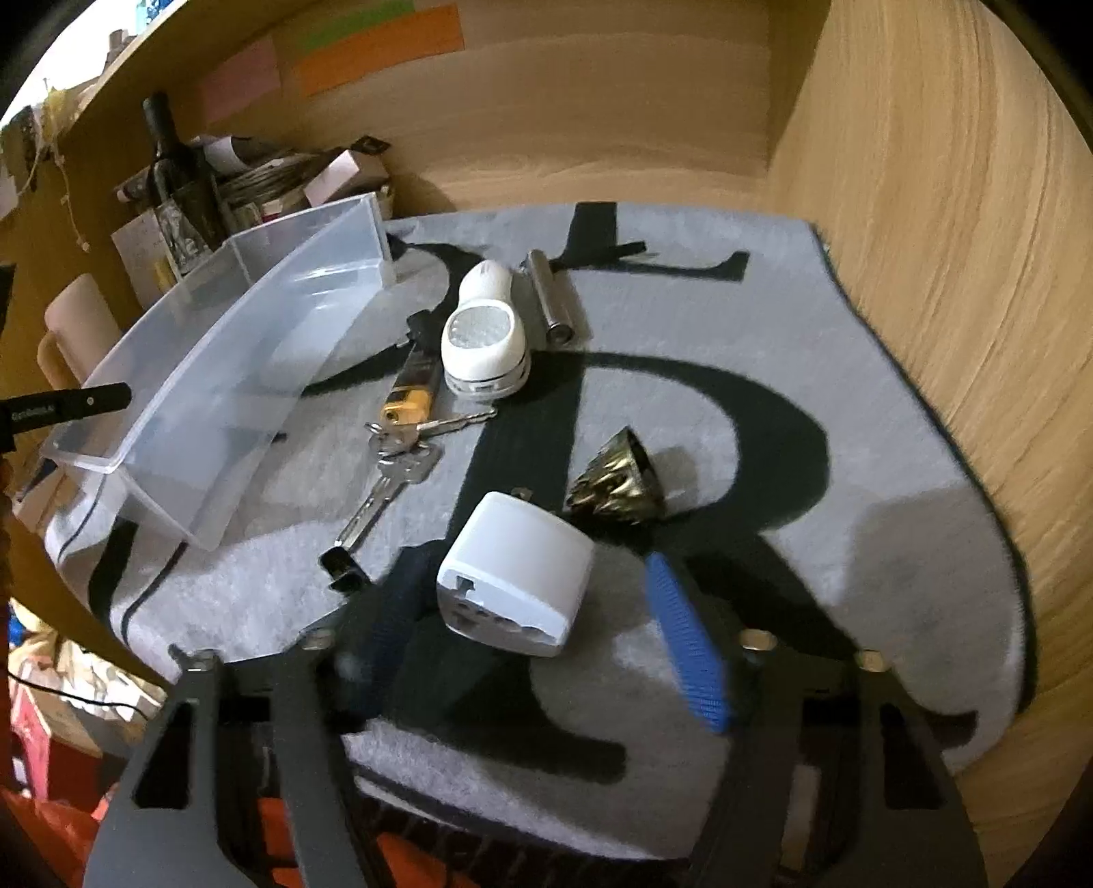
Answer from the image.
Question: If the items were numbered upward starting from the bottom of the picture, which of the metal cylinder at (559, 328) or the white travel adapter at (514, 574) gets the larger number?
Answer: the metal cylinder

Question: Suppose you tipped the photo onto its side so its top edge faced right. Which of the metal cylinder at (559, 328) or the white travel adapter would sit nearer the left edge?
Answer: the white travel adapter

